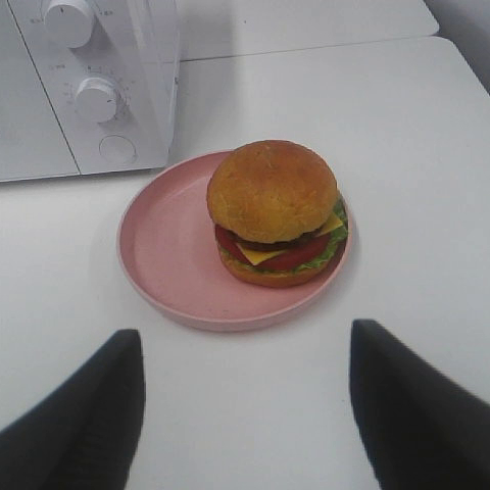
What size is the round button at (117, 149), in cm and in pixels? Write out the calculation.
Physical size: about 3.5 cm
Opposite edges: (99, 149), (135, 149)
Size in pixels = 135 - 99 = 36 px
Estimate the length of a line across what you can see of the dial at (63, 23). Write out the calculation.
Physical size: about 3.8 cm
Opposite edges: (44, 23), (94, 23)
Size in pixels = 94 - 44 = 50 px
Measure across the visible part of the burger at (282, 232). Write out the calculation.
Physical size: about 11.6 cm
Opposite edges: (260, 141), (295, 284)
Size in pixels = sqrt((295 - 260)^2 + (284 - 141)^2) = 147 px
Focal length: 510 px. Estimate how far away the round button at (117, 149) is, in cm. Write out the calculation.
Depth = focal length * physical size / size in pixels = 510 * 3.5 / 36 = 49.6 cm
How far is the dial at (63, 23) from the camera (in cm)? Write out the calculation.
Depth = focal length * physical size / size in pixels = 510 * 3.8 / 50 = 38.8 cm
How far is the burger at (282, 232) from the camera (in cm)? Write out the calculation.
Depth = focal length * physical size / size in pixels = 510 * 11.6 / 147 = 40.2 cm
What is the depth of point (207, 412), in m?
0.36
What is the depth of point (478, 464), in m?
0.06
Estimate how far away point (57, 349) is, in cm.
41.1
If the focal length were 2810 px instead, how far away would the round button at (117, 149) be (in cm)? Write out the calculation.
Depth = focal length * physical size / size in pixels = 2810 * 3.5 / 36 = 273.2 cm
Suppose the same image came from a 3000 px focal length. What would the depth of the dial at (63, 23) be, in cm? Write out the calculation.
Depth = focal length * physical size / size in pixels = 3000 * 3.8 / 50 = 228.0 cm
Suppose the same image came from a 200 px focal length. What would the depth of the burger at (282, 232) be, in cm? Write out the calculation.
Depth = focal length * physical size / size in pixels = 200 * 11.6 / 147 = 15.8 cm
